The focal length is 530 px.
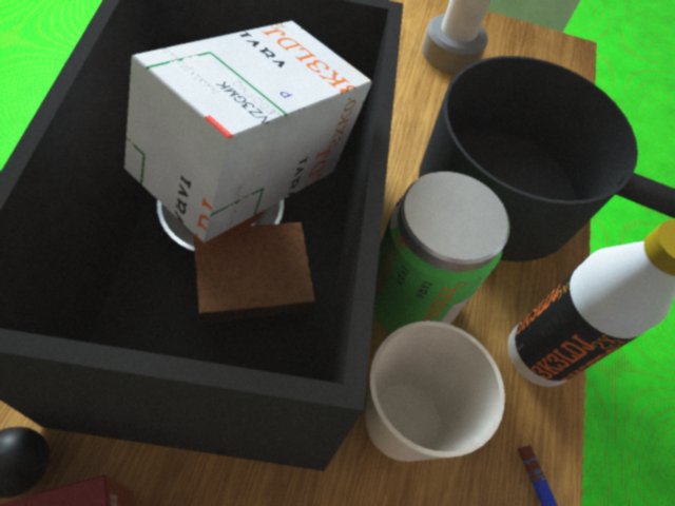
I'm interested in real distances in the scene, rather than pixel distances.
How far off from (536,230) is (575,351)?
114mm

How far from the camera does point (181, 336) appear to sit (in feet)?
1.359

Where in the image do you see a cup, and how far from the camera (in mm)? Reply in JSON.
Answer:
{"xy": [432, 393], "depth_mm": 407}

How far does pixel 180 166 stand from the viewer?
270 millimetres

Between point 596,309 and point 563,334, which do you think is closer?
point 596,309

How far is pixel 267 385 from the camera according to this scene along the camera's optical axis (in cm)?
23.5

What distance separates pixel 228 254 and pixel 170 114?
0.157 m

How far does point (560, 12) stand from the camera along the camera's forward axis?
2.923 feet

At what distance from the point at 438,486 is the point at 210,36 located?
0.386 meters

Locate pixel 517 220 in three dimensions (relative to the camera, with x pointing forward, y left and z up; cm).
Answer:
(43.7, -14.8, 2.6)

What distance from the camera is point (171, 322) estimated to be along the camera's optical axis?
419mm

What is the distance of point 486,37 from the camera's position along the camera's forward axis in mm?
605

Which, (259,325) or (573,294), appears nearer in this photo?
(573,294)

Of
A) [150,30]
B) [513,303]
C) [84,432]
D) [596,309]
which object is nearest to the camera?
[596,309]

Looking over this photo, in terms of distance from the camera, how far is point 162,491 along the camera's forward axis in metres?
0.360

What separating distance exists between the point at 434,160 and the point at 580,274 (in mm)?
176

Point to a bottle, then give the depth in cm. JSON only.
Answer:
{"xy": [597, 309], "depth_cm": 33.4}

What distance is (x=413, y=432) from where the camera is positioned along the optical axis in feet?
1.304

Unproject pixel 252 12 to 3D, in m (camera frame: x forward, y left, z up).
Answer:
(0.401, 0.064, 0.182)

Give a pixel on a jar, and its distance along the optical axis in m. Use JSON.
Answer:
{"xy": [438, 249], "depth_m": 0.334}

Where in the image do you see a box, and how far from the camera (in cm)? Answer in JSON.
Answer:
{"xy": [253, 273], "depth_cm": 39.5}
